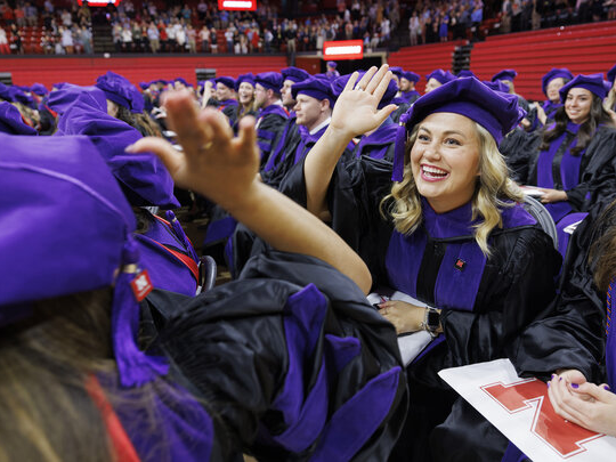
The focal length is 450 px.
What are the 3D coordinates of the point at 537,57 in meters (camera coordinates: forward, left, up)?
(13.81, -7.25, 5.47)

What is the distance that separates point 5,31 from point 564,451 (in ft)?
81.6

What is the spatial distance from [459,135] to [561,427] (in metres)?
1.18

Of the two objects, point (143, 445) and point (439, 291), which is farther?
point (439, 291)

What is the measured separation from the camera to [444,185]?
1.92m

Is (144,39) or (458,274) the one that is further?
(144,39)

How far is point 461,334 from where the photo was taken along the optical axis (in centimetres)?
183

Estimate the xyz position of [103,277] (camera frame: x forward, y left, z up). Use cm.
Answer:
(66, 28, -7)

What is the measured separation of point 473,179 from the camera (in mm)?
1990

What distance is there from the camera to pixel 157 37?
817 inches

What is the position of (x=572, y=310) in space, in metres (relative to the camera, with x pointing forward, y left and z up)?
(1.77, -1.07, -0.32)

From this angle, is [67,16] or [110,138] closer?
[110,138]

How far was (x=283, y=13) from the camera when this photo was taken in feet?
88.2

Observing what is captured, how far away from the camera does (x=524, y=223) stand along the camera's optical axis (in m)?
1.89

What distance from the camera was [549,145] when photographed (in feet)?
15.7

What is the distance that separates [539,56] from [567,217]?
1293 centimetres

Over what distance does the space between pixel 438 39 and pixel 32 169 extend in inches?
844

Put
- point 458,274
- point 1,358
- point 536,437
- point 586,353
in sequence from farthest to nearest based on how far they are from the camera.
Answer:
point 458,274 > point 586,353 > point 536,437 > point 1,358

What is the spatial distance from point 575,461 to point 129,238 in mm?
1182

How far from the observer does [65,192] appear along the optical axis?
62 cm

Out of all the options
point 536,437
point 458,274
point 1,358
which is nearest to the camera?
point 1,358

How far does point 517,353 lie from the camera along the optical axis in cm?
171

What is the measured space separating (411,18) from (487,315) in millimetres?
22787
